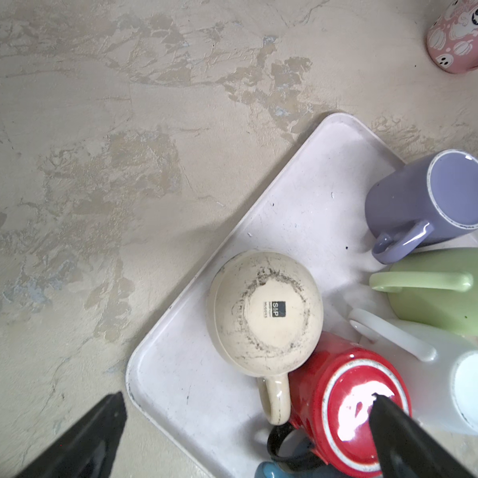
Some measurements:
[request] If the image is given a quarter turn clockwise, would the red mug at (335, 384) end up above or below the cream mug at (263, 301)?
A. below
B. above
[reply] A.
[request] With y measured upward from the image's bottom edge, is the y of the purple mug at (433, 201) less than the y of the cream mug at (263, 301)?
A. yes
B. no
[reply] B.
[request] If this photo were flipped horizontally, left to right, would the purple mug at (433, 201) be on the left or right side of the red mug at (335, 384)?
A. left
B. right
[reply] A.
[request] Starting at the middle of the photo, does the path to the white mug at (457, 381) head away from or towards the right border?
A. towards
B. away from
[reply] A.
